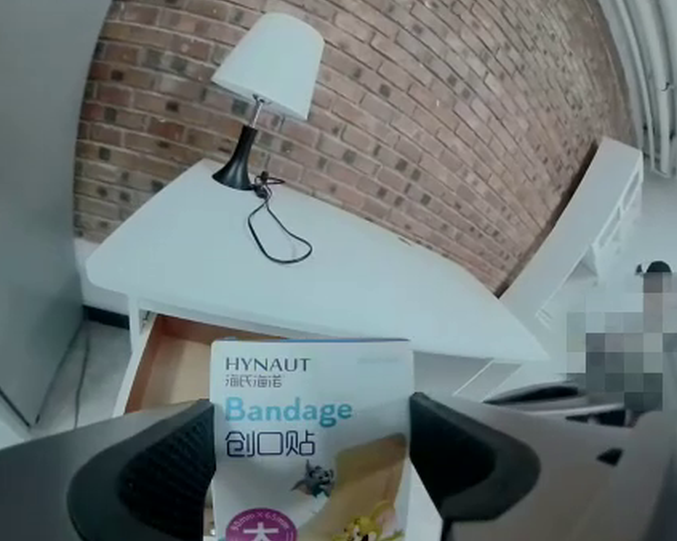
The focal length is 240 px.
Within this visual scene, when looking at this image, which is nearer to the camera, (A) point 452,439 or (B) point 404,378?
(A) point 452,439

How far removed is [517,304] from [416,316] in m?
1.382

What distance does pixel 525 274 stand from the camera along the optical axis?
53.39 inches

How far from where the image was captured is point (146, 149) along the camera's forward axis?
53.8 centimetres

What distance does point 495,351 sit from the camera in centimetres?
46.8

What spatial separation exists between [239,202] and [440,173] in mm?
791

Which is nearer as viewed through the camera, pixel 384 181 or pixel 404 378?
pixel 404 378

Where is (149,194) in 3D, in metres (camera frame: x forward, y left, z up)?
(0.607, 0.578, 0.246)

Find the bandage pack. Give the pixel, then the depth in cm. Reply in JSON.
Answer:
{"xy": [309, 468], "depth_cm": 8.1}

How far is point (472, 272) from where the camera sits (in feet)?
4.327

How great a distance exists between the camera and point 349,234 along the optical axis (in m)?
0.611

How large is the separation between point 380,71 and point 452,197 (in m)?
0.576

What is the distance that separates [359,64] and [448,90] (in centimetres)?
34.2

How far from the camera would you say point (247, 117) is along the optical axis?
59.9 centimetres

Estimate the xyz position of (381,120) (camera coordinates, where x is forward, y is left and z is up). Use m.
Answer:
(0.722, -0.147, 0.483)

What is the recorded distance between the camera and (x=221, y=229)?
32.0 cm

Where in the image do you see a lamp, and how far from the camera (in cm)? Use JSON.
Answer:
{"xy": [269, 68], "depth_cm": 35.3}

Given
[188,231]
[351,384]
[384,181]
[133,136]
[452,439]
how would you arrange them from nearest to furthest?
[452,439] < [351,384] < [188,231] < [133,136] < [384,181]

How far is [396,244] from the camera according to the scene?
809mm
